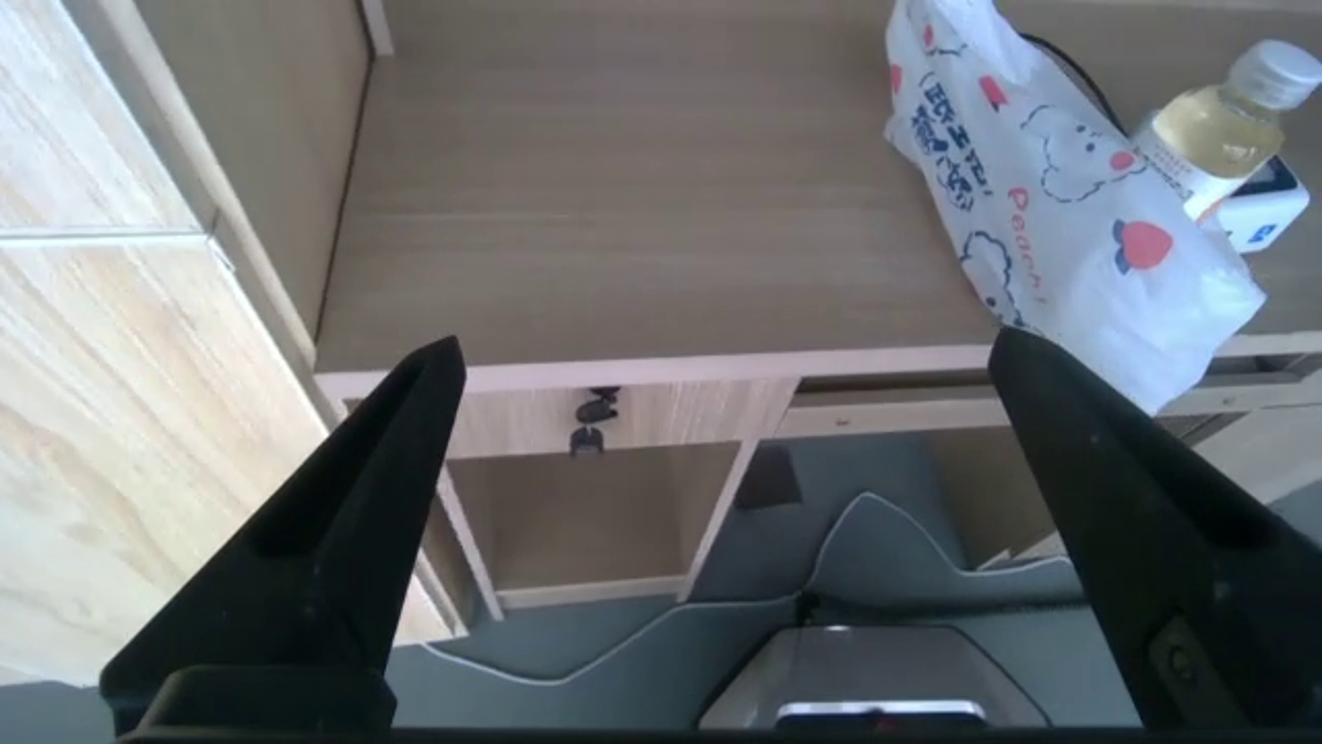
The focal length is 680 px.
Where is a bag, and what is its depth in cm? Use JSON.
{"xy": [1095, 269], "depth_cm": 38.1}
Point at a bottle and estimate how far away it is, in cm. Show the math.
Pixel: (1209, 141)
Opposite edges: (1207, 87), (1272, 157)
Size in the image = √((1272 - 1207)² + (157 - 87)²) = 96 px
True size ≈ 5.7 cm
Depth = focal length × true size / size in the image = 680 × 5.7 / 96 = 40.4 cm
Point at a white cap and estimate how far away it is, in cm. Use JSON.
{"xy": [1277, 71], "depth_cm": 37.0}
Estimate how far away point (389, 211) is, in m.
0.467
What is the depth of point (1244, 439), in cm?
73.7
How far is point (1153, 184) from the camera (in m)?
0.366
